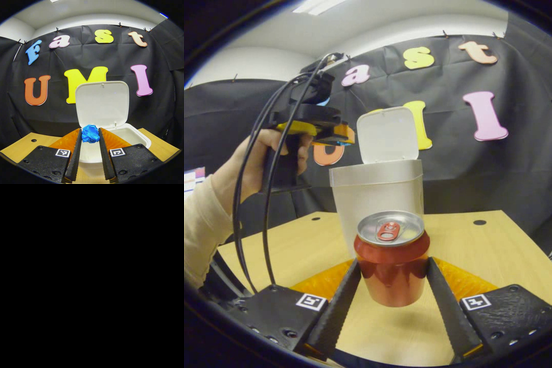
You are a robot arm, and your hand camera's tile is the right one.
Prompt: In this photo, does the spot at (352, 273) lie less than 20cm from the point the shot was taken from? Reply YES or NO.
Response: YES

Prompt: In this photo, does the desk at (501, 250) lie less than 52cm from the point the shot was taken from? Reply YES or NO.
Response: YES

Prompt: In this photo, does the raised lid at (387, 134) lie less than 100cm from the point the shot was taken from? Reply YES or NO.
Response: YES

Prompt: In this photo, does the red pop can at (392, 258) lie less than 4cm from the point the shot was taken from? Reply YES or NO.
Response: NO

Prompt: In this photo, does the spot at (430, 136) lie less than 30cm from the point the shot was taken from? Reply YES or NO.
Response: NO

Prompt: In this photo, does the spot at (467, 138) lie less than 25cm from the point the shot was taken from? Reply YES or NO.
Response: NO

